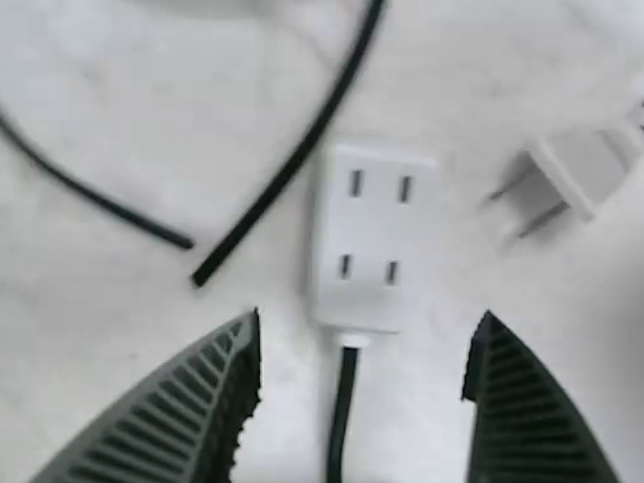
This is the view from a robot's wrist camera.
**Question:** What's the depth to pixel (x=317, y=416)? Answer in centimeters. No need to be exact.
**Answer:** 18 centimeters.

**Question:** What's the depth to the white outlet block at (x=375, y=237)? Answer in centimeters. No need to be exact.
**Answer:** 16 centimeters.

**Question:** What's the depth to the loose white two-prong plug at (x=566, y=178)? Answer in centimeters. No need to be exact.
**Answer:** 15 centimeters.

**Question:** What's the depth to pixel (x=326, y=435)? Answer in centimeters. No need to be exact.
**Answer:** 19 centimeters.

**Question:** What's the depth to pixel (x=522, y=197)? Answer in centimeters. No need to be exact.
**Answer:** 16 centimeters.

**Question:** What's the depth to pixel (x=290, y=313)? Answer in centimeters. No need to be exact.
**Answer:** 17 centimeters.

